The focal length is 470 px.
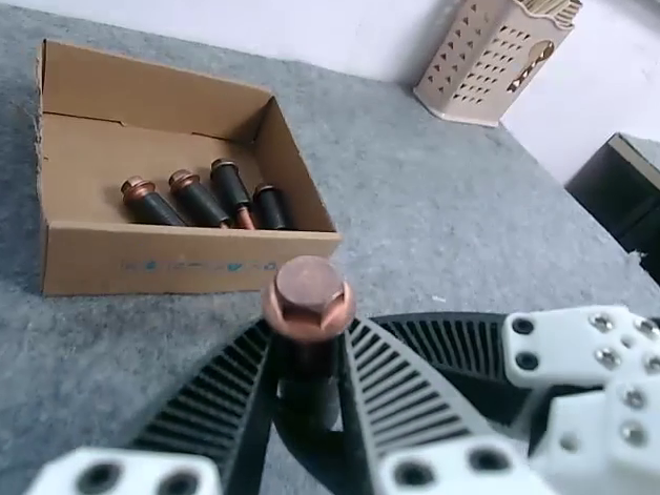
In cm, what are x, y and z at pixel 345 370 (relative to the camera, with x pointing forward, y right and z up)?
(10.5, 0.3, -2.7)

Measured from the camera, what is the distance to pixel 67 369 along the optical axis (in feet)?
0.69

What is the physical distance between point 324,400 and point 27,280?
17.9cm

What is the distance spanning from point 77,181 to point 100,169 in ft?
0.06

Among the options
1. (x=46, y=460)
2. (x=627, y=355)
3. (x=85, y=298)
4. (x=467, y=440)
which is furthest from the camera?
(x=85, y=298)

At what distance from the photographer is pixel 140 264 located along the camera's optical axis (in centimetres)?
23.3

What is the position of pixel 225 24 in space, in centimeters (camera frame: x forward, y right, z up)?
(46.8, -10.3, 22.0)

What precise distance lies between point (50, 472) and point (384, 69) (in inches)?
24.08

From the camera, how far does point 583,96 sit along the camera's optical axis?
905 millimetres

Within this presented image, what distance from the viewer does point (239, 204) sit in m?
0.31

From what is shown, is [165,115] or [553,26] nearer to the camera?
[165,115]

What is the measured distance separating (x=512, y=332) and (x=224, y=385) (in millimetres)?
76

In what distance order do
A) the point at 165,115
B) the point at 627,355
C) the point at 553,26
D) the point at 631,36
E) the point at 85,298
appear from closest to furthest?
the point at 627,355 → the point at 85,298 → the point at 165,115 → the point at 553,26 → the point at 631,36

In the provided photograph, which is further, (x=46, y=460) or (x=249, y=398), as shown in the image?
(x=46, y=460)

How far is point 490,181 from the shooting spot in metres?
0.56

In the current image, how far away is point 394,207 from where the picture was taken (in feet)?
1.40

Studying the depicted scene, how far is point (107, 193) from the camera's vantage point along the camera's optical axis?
28.6cm

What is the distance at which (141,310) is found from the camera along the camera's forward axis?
24.7 cm

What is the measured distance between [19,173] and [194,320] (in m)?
0.13

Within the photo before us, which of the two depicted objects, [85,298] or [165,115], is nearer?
[85,298]

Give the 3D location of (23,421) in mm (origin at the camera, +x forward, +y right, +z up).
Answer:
(189, -122, -70)

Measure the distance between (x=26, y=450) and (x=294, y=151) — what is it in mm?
226

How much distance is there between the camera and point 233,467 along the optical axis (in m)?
0.08
